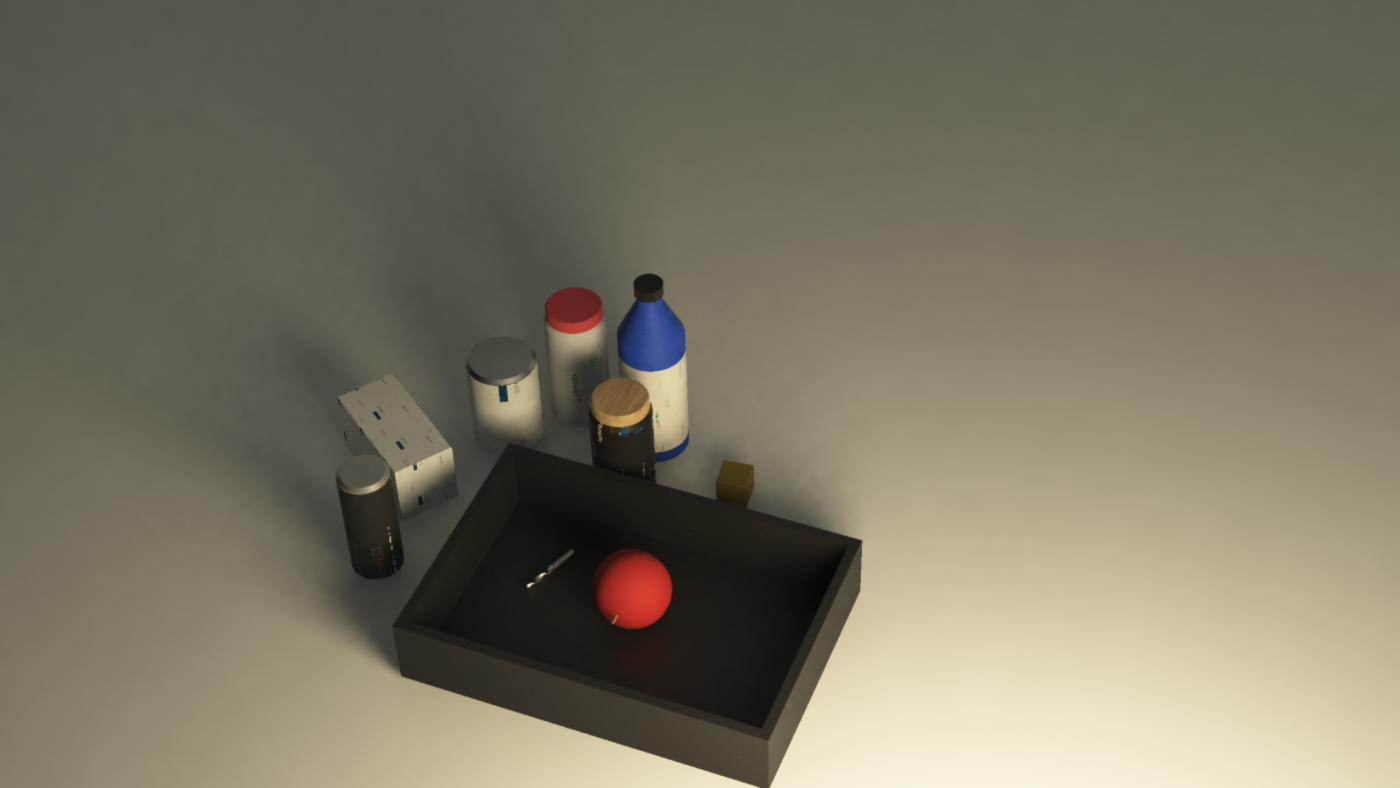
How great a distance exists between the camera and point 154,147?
286.4 centimetres

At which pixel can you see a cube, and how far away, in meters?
(735, 483), 2.389 meters

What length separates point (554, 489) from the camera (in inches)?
93.84

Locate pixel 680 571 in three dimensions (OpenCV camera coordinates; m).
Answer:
(-0.020, 0.178, 2.344)

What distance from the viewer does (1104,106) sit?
288.0 cm

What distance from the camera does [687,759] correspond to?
85.36 inches

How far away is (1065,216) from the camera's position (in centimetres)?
273.1

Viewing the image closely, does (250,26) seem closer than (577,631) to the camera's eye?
No

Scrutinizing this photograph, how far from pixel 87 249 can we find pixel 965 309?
40.26 inches

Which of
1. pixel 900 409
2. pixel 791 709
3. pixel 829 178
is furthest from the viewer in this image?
pixel 829 178

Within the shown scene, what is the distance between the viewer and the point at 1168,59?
9.668 ft

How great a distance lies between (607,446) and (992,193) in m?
0.675

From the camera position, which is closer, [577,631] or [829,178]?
[577,631]

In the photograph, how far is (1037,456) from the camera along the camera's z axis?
96.53 inches

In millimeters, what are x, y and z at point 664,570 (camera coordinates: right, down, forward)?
(-34, 171, 2265)

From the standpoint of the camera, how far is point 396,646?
2.227 meters

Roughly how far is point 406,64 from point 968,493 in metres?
1.006

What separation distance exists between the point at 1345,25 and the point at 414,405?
1348mm
